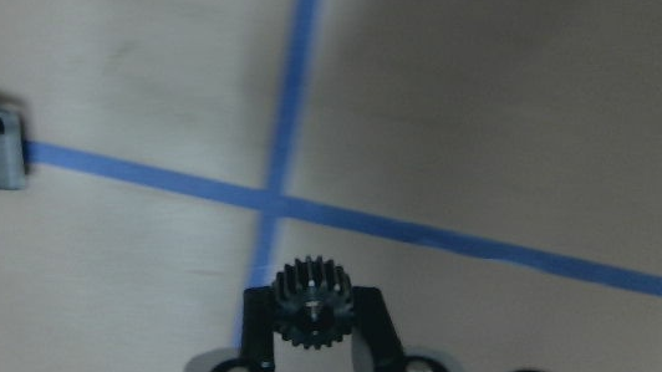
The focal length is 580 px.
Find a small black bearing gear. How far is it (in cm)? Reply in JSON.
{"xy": [315, 316], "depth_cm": 14.7}
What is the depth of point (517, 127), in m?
0.23
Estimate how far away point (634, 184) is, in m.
0.24
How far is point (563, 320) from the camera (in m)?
0.26
